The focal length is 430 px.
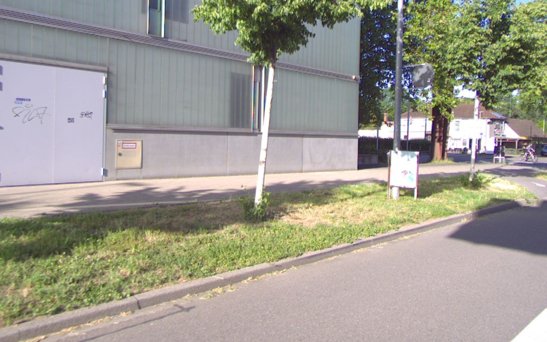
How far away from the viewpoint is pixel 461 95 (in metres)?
25.7

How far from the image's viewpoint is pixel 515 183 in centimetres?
1633

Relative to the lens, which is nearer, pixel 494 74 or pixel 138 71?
pixel 138 71

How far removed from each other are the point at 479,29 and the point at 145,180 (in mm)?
11861

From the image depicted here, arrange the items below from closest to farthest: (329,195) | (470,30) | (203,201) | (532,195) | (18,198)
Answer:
(18,198) → (203,201) → (329,195) → (532,195) → (470,30)

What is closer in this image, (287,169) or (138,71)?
(138,71)

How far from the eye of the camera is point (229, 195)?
30.8 feet

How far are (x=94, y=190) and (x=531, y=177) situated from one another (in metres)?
18.3

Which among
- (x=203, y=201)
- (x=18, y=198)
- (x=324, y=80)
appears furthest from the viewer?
(x=324, y=80)

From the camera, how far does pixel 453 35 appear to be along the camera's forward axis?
590 inches

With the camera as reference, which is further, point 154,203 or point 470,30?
point 470,30

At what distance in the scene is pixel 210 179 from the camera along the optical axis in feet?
38.9

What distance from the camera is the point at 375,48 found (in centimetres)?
2801

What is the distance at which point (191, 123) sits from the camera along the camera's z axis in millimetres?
12313

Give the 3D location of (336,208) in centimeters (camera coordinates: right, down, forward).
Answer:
(121, 70, 873)

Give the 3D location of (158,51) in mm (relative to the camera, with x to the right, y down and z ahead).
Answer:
(-3197, -3208, 11399)

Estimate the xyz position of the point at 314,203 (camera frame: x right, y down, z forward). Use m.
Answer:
(0.82, 0.64, 9.16)

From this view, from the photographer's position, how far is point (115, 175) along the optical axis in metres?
10.6

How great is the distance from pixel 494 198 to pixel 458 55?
4.99m

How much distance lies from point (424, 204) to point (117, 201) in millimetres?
6272

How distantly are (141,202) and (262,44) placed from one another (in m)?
3.58

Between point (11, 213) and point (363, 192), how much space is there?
8.14 metres

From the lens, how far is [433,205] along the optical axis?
9.91 metres
